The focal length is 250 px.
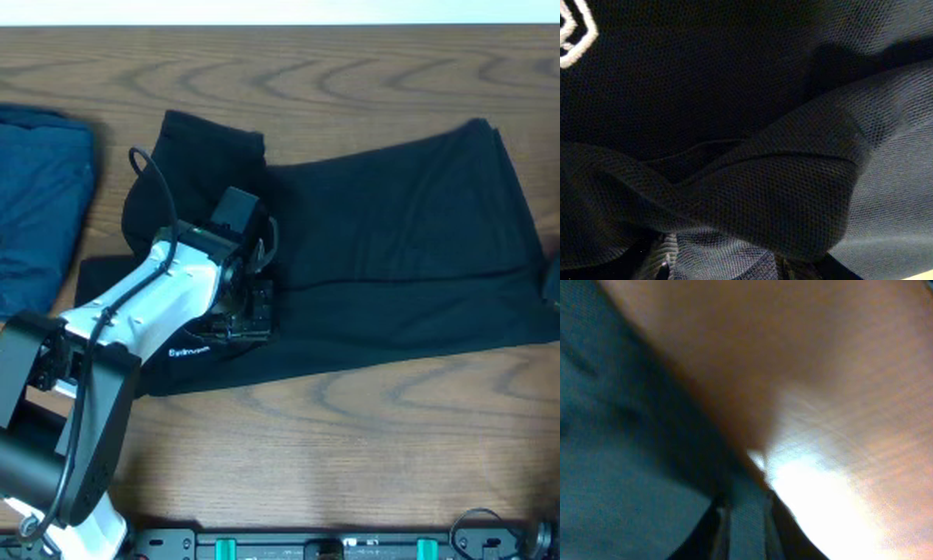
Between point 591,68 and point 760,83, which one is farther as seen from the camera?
point 760,83

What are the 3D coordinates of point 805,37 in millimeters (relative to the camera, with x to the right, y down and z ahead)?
(18, -32, 80)

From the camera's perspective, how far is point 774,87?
0.284ft

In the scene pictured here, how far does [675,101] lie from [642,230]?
42 millimetres

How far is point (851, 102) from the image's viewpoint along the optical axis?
83mm

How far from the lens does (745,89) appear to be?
84mm

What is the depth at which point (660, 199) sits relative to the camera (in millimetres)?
72

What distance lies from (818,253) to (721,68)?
0.192ft

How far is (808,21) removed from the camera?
7.7 centimetres

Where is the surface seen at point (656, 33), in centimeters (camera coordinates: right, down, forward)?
(-2.4, -2.8, 6.5)

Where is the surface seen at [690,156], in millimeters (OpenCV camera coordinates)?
(-19, 6, 84)

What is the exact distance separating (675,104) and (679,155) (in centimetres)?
1.7

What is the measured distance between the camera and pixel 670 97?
75mm

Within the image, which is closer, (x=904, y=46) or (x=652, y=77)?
(x=652, y=77)

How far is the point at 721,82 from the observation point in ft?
0.261

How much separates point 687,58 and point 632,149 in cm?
3.5

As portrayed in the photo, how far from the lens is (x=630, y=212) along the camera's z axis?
7.5cm

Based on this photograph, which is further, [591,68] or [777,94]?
[777,94]

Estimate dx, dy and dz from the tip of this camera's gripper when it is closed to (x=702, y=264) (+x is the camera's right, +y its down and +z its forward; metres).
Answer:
(-0.009, 0.018, 0.008)

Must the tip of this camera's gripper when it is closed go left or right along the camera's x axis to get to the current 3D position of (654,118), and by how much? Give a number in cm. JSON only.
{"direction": "left", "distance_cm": 2.0}

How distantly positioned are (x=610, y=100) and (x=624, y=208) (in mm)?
33

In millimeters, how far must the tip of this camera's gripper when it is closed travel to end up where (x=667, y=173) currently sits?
31

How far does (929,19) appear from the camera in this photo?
89mm

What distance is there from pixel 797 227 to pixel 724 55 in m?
0.053
